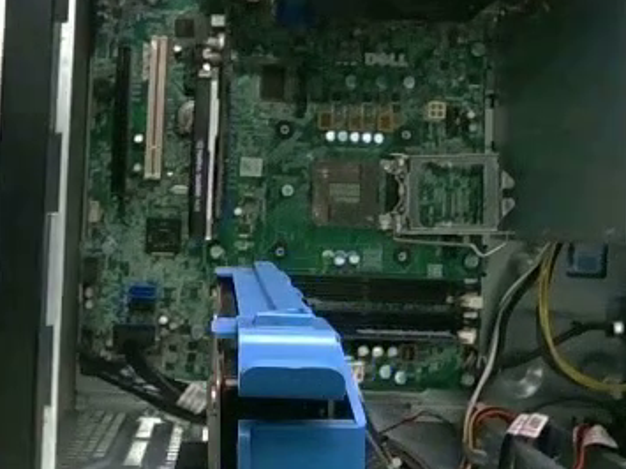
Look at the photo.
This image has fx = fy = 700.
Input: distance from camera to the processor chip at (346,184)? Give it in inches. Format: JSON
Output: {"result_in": 16.9}
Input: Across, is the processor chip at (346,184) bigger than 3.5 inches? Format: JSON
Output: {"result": false}
